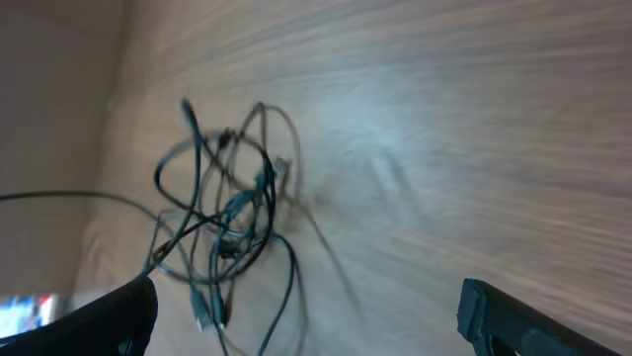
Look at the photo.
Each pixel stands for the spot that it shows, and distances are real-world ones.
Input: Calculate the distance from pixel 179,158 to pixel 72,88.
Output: 544 millimetres
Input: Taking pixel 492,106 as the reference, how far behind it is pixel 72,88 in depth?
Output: 594 millimetres
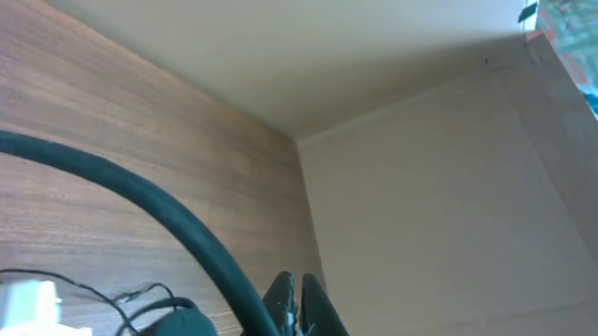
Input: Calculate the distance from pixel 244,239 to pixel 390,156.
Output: 506 millimetres
